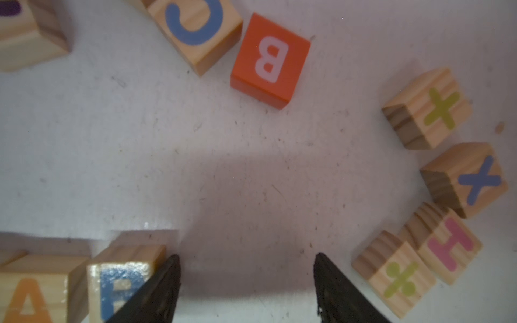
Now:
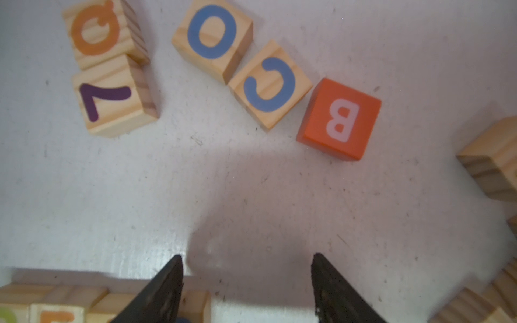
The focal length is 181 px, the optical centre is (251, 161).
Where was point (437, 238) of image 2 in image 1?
[362, 186]
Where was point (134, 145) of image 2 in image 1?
[40, 83]
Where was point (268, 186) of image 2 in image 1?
[201, 134]
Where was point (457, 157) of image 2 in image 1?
[382, 109]
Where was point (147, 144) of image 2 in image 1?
[57, 83]
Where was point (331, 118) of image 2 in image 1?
[260, 56]
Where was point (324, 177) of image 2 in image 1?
[259, 126]
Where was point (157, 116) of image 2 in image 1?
[69, 50]
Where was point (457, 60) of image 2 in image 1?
[387, 16]
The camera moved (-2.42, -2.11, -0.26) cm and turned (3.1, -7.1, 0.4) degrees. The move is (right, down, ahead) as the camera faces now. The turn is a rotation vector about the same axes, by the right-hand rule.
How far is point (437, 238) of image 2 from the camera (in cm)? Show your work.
In image 1: (362, 186)
Lens distortion: small, but non-square pixels can throw off triangulation
Depth ≈ 10.1 cm
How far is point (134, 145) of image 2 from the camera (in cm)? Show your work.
In image 1: (40, 83)
Lens distortion: small
With the camera's turn undone = (40, 83) rotated by (-3.1, 7.1, -0.4) degrees = (89, 104)
Disparity in x = 89 − 134 = -45 px
Pixels from centre = 89 − 251 = -162 px
Depth = (focal length × move right − pixels from centre × move ahead) / disparity = (181 × (-2.42) − (-162) × (-0.26)) / (-45) = (-438.02 − 42.12) / (-45) = -480.14 / (-45) = 10.7 cm
